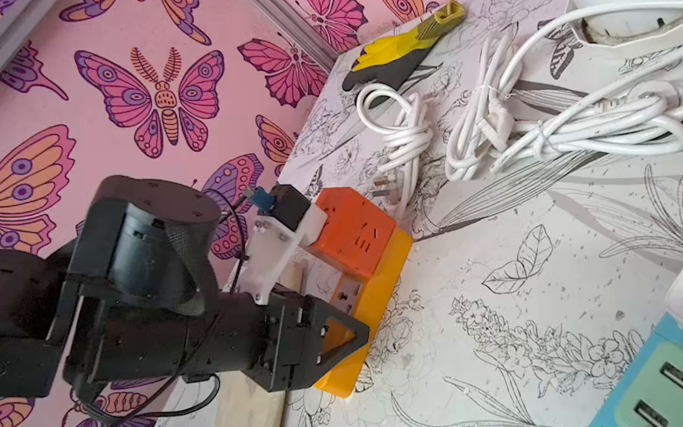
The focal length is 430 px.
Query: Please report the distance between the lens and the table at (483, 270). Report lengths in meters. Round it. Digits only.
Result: 0.35
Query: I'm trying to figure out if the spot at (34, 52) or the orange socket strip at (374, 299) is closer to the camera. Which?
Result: orange socket strip at (374, 299)
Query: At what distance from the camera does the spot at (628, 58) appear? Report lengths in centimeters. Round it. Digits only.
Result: 33
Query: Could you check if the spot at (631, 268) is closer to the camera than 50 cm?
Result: yes
